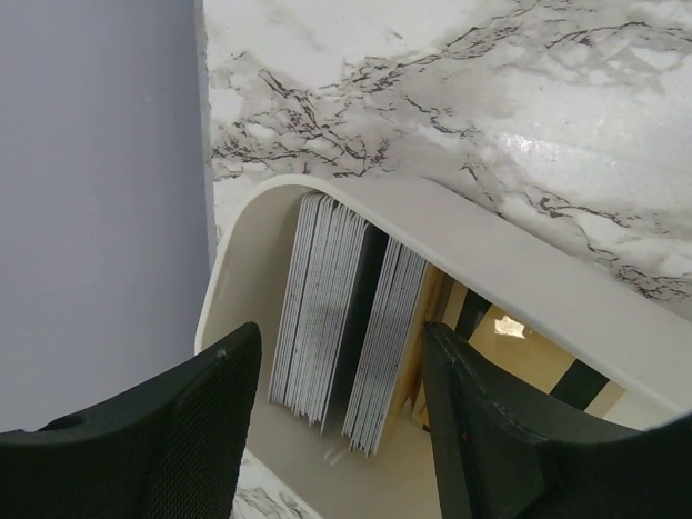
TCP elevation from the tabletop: 7.0 cm.
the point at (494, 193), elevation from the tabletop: 0.0 cm.
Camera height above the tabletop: 18.9 cm.
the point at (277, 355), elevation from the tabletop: 5.9 cm.
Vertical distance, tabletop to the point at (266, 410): 6.3 cm.
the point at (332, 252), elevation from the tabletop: 5.8 cm.
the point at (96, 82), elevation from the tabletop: 3.4 cm.
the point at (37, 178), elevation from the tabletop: 6.8 cm.
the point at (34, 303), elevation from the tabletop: 7.7 cm.
